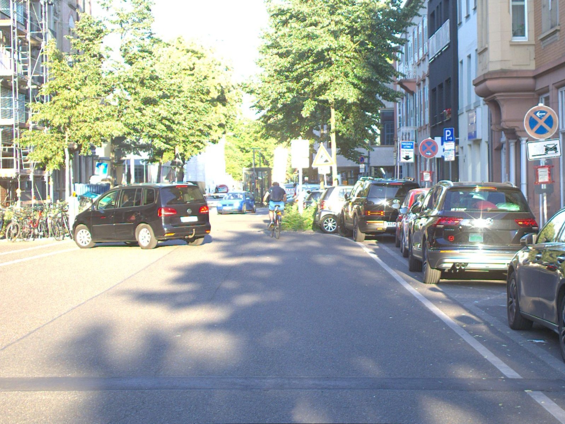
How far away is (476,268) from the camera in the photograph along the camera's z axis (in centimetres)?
1868

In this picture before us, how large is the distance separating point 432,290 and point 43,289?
597cm

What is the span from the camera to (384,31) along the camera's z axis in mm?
43438

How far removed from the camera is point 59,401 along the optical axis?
8.65 meters

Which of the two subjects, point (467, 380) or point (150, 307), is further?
point (150, 307)

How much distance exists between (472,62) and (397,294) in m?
32.5

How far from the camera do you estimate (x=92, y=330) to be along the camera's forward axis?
12.9 meters

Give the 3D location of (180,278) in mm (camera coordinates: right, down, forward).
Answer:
(-1675, 1090, 19944)

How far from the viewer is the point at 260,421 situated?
313 inches

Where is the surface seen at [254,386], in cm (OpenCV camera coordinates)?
(-21, 133, 931)

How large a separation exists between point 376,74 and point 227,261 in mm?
19498

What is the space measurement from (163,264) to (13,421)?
15.7 m

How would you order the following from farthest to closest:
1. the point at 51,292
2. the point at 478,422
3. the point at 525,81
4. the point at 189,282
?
the point at 525,81, the point at 189,282, the point at 51,292, the point at 478,422

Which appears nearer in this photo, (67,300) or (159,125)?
(67,300)

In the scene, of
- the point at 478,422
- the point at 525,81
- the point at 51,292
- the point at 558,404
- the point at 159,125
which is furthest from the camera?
the point at 159,125

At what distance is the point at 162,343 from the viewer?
38.7ft

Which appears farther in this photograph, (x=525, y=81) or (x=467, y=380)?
(x=525, y=81)

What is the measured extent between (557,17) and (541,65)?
5.35 ft

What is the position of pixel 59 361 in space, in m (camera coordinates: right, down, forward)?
(-1.95, 1.30, 10.57)

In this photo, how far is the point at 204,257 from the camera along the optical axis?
85.0ft

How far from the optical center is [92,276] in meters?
21.0

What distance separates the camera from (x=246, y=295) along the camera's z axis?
56.2 ft

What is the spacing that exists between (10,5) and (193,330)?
1576 inches
